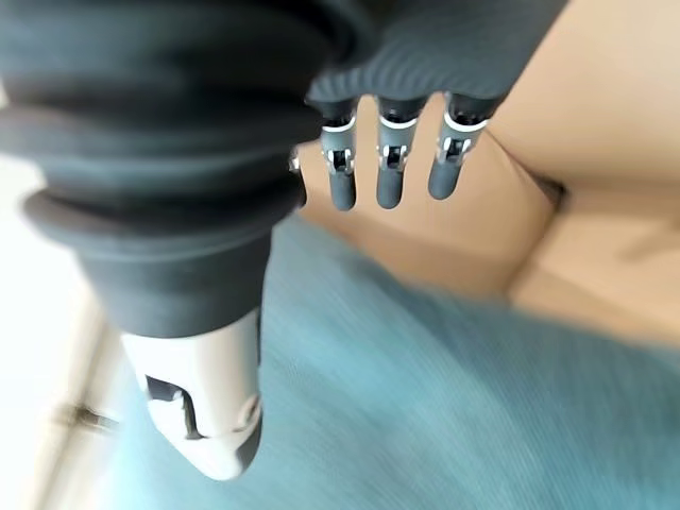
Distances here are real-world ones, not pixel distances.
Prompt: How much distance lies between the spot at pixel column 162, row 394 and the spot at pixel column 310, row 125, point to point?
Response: Roughly 6.1 centimeters

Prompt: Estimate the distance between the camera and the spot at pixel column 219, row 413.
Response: Roughly 7.3 centimeters

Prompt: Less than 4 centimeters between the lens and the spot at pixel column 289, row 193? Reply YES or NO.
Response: NO

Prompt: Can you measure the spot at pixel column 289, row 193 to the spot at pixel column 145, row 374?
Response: Roughly 4.6 centimeters

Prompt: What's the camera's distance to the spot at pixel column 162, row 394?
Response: Roughly 6.9 centimeters

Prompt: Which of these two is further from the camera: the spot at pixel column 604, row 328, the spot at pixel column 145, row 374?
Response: The spot at pixel column 604, row 328

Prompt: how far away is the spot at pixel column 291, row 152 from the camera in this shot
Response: Roughly 6.3 centimeters

